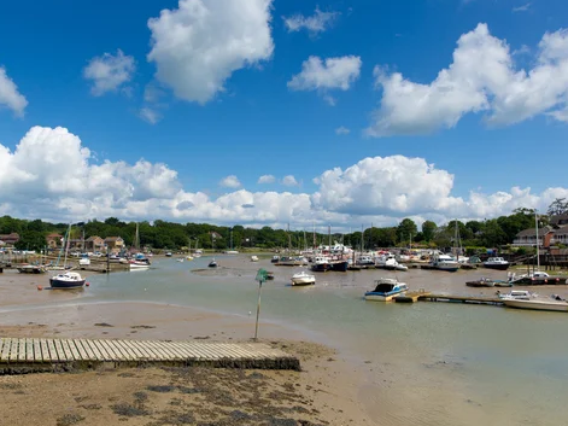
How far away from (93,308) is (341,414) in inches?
1090

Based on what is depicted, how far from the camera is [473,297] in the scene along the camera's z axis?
140ft

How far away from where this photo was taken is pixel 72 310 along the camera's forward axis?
33.7 meters

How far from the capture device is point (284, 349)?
2157 cm

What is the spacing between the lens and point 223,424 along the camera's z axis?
1066cm

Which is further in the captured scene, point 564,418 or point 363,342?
point 363,342

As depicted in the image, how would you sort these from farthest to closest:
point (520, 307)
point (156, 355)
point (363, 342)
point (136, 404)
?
point (520, 307) → point (363, 342) → point (156, 355) → point (136, 404)

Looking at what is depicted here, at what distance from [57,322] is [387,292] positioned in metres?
28.6

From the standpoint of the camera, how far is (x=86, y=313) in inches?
1287

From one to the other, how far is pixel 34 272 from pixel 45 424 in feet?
227

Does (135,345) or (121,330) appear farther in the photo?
(121,330)

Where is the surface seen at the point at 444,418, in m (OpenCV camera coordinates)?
(4.91, 6.31, 14.32)

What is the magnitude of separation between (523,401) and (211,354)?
11.1 m

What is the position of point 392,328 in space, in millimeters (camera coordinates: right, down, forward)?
(6860, 7376, 29447)

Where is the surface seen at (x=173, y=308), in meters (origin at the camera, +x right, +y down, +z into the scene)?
(-9.03, 7.77, 36.75)

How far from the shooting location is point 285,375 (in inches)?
653

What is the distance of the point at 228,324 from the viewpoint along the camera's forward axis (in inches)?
1159

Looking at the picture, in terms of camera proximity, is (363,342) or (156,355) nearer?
(156,355)

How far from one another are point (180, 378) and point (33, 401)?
438cm

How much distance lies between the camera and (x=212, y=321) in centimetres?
3023

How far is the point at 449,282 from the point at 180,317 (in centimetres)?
4443

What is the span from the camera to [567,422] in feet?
47.8

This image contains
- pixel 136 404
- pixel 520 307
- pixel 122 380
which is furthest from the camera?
pixel 520 307
